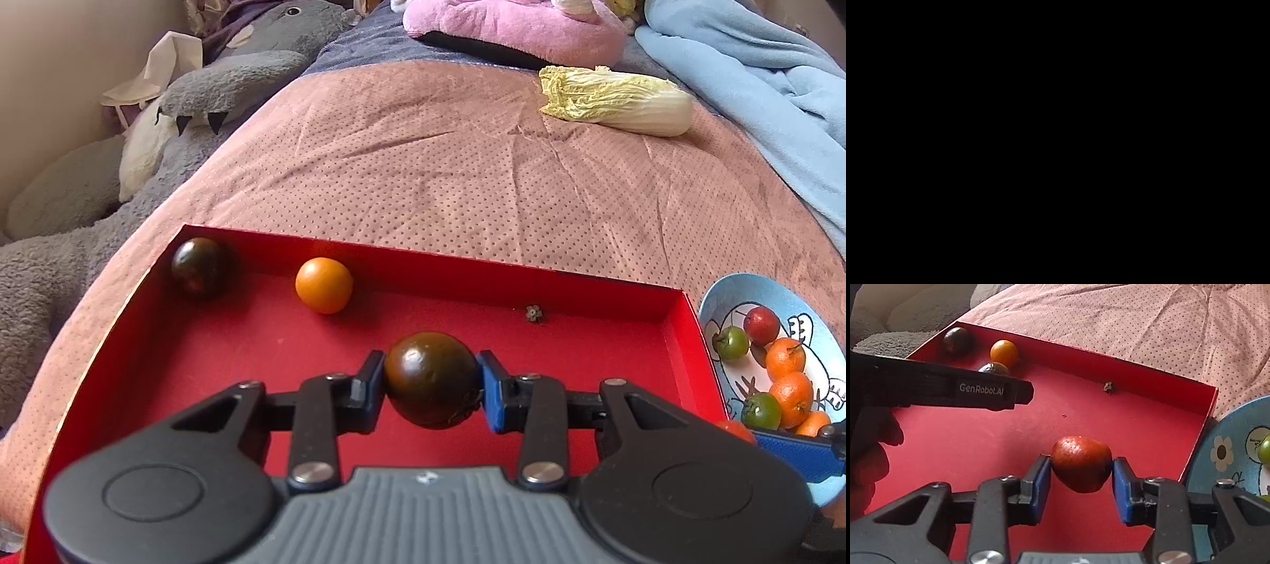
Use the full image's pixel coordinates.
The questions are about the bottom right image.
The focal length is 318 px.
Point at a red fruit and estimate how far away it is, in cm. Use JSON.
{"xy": [1080, 468], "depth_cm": 12.7}
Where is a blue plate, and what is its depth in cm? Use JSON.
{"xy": [1234, 424], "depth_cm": 22.8}
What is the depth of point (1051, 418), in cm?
28.5
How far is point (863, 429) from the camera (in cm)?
14.9
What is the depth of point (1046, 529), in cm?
20.7
